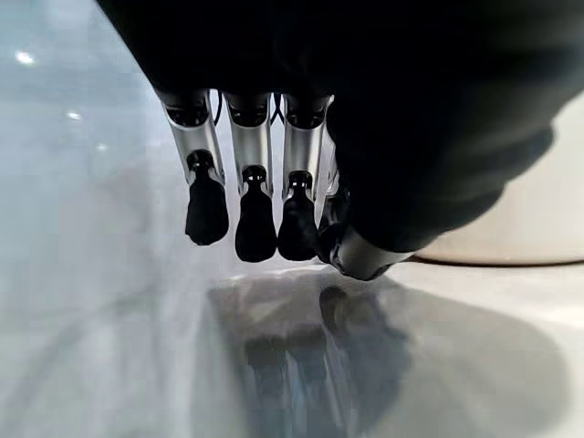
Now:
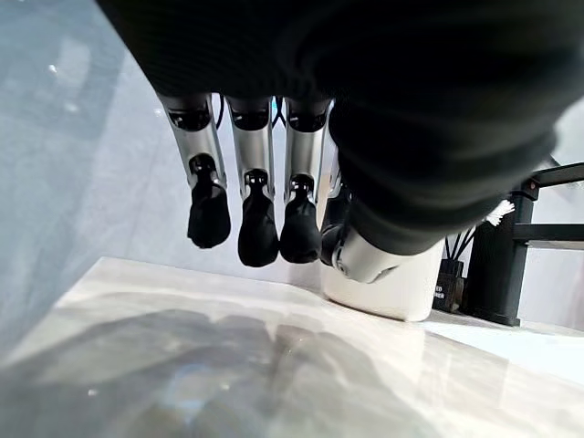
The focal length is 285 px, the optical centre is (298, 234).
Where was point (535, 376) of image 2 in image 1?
out of view
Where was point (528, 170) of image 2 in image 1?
on the gripper
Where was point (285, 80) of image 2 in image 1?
on the gripper
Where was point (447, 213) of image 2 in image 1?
on the gripper
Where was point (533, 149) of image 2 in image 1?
on the gripper
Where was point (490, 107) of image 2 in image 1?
on the gripper
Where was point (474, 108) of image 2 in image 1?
on the gripper
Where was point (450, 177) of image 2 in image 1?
on the gripper
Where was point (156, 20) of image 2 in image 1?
on the gripper
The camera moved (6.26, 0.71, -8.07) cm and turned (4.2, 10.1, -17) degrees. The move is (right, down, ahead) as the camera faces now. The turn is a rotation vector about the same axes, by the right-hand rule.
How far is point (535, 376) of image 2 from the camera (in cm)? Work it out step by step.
Same point in image 1: out of view, so can't triangulate
Estimated depth ≈ 14.4 cm
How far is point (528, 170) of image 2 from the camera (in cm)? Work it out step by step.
Same point in image 1: it moves with the camera, so can't triangulate
Estimated depth ≈ 6.5 cm
